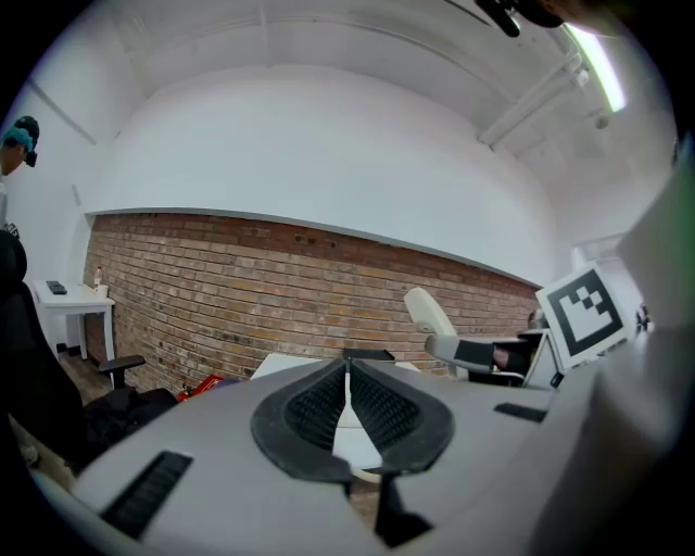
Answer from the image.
Input: Is point (406, 388) nearer to the camera than the handset at (432, 313), or the other way round?
A) the handset at (432, 313)
B) point (406, 388)
Output: B
Input: does point (482, 212) sit closer to the lens than point (220, 238) does
A) Yes
B) No
Output: B
Input: Give the depth of point (407, 178) relative to the camera.
A) 183.1 cm
B) 123.0 cm
C) 82.6 cm
D) 272.7 cm
Output: C
Input: Give me the depth of point (455, 254).
A) 86.6 cm
B) 42.6 cm
C) 176.4 cm
Output: A
Input: Camera distance of point (332, 355)?
A) 21.6 cm
B) 42.7 cm
C) 84.4 cm
D) 166.8 cm
Output: C
